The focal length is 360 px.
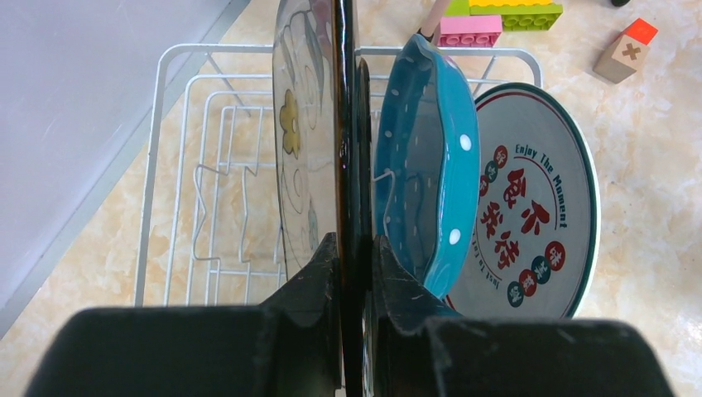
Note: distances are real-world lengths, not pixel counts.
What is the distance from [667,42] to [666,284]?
0.27 meters

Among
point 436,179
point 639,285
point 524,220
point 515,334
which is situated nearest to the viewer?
point 515,334

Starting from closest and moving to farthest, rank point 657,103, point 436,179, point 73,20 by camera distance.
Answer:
point 436,179
point 73,20
point 657,103

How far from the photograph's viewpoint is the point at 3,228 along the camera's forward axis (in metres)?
0.35

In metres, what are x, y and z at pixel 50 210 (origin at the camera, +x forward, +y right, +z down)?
(0.380, -0.330, 0.013)

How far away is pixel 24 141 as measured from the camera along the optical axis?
0.32m

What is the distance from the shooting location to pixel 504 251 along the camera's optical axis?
27.4 cm

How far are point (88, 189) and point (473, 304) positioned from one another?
42.7 cm

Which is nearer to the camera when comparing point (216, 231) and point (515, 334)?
point (515, 334)

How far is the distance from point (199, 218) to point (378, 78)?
0.812ft

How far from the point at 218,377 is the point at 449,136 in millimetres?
163

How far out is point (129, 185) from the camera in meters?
0.40

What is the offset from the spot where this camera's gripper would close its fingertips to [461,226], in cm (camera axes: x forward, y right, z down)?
(3.1, 5.3, -0.5)

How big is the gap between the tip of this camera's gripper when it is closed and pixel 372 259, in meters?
0.03

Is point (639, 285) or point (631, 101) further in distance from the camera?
point (631, 101)

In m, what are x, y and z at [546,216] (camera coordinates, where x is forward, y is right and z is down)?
(0.233, 0.124, 0.012)

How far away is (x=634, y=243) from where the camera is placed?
14.44 inches

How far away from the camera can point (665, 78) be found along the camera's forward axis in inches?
15.27

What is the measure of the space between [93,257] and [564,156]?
0.46 metres

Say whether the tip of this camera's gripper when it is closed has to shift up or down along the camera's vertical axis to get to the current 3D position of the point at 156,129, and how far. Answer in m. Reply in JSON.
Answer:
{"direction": "up", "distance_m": 0.075}

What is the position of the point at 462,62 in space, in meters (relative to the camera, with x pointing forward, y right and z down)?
(0.400, 0.118, -0.153)

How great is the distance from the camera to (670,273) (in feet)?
1.19

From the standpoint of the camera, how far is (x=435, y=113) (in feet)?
0.61

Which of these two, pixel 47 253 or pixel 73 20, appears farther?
pixel 47 253

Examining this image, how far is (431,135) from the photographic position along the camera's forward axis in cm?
19.0

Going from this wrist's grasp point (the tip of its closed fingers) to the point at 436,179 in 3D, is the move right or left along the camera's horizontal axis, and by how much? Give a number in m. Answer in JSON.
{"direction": "right", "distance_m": 0.041}

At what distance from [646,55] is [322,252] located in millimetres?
425
